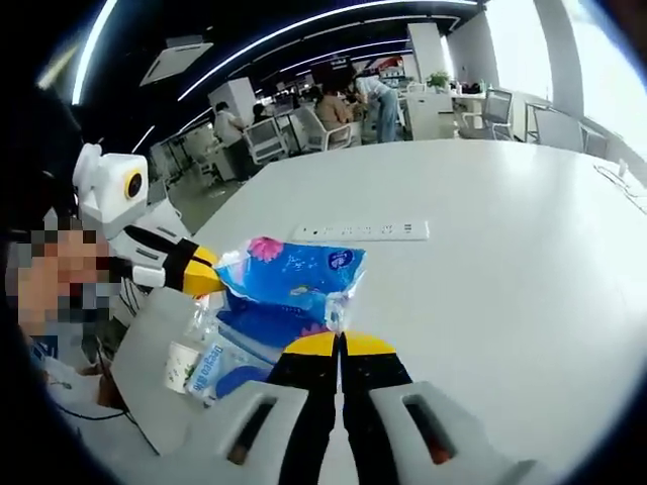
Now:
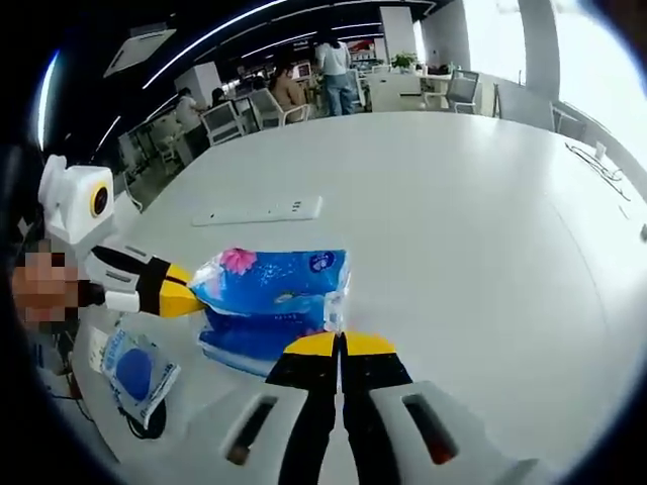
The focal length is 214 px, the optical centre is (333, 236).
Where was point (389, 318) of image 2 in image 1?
[499, 311]
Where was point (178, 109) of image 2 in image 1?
[216, 123]
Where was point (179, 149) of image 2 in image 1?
[217, 161]
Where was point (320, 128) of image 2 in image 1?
[393, 154]
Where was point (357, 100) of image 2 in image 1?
[397, 120]
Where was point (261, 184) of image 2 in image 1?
[359, 206]
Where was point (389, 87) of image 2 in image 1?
[428, 107]
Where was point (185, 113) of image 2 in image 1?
[225, 127]
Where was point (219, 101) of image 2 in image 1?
[261, 117]
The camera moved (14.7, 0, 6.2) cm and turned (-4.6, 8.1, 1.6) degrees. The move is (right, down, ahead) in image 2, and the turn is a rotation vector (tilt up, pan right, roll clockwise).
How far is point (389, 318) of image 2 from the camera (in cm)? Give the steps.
Same point in image 1: (499, 311)
Lens distortion: too large to triangulate
Depth by eye ≈ 19.2 cm
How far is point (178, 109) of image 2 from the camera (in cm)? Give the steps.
Same point in image 1: (216, 123)
Lens distortion: too large to triangulate
Depth by eye ≈ 226.5 cm
